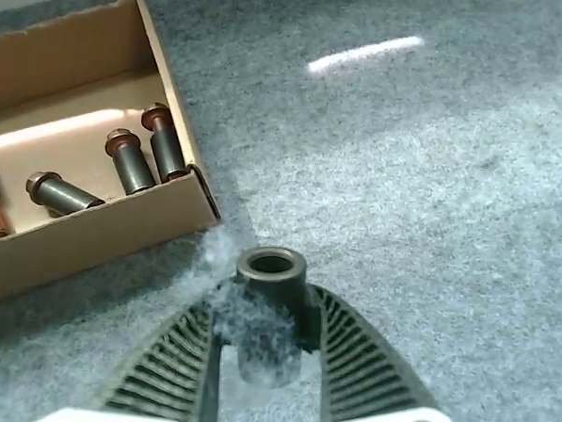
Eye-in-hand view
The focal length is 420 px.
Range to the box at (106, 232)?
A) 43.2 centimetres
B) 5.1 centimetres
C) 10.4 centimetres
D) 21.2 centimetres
D)
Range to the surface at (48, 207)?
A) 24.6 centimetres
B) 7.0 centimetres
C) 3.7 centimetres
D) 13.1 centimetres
A)
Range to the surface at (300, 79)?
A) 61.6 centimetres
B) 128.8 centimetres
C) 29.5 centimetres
C)
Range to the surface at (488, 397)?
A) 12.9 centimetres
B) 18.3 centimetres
B)
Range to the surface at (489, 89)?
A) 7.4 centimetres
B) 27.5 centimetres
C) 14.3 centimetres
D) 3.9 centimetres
B)
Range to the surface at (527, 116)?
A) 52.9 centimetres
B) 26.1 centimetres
B)
